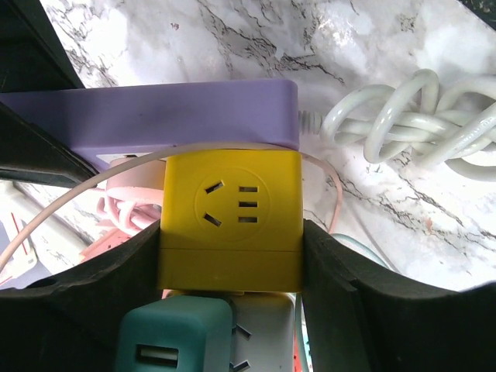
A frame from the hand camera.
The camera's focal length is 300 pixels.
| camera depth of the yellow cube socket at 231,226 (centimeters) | 12 |
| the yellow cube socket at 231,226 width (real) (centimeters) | 6 |
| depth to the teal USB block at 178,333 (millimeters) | 80 |
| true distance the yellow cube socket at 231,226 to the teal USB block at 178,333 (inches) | 2 |
